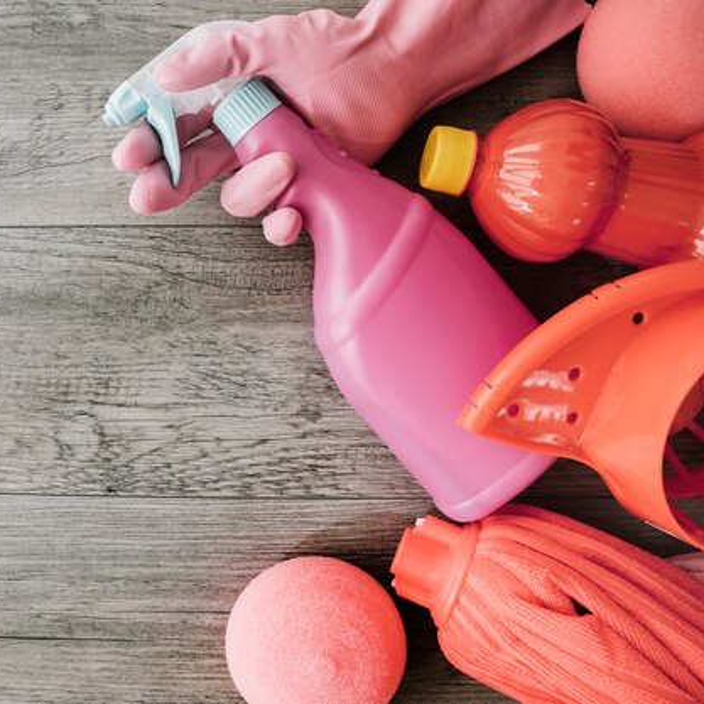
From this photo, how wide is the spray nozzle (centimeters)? 3.4 cm.
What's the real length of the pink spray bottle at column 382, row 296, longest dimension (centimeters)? 27.3 cm.
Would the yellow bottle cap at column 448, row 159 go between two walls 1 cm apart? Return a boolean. False
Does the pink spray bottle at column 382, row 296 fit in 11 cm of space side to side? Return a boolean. True
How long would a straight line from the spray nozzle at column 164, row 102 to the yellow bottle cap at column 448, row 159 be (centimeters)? 14.1 cm.
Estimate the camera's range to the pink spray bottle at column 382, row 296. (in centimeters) 60.6 cm.
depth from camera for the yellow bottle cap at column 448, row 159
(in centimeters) 60.8 cm.
